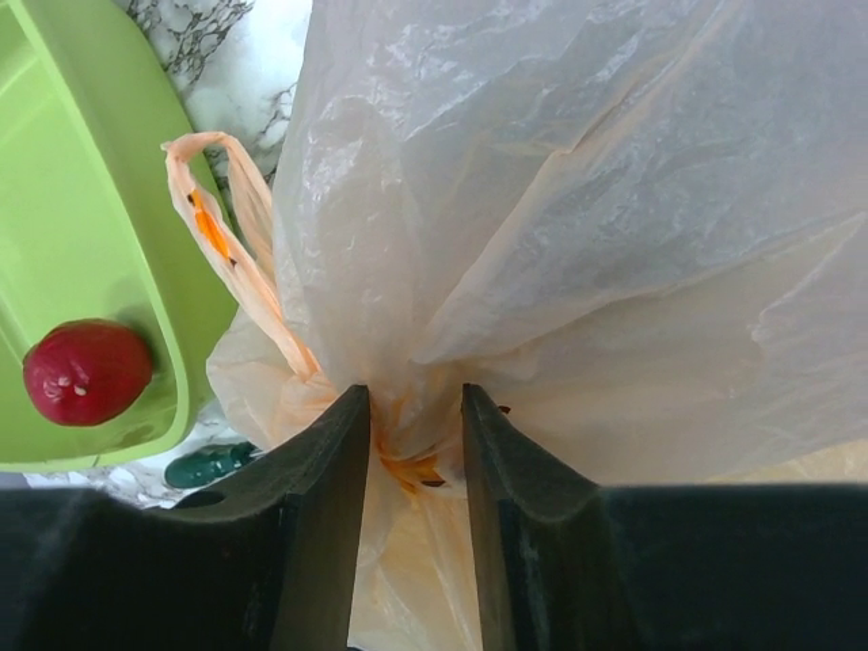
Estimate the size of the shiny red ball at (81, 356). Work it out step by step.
Physical size ≈ 6.9 cm
Edges: (65, 323), (113, 418)
Size in the image = √((113 - 65)² + (418 - 323)²) = 106 px
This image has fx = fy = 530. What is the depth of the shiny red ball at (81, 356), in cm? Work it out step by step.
Depth = focal length · physical size / size in the image = 530 · 6.9 / 106 = 34.5 cm
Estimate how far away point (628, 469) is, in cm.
17.4
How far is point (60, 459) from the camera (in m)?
0.353
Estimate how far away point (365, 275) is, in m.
0.160
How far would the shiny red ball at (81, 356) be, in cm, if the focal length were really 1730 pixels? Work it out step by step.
Depth = focal length · physical size / size in the image = 1730 · 6.9 / 106 = 112.6 cm
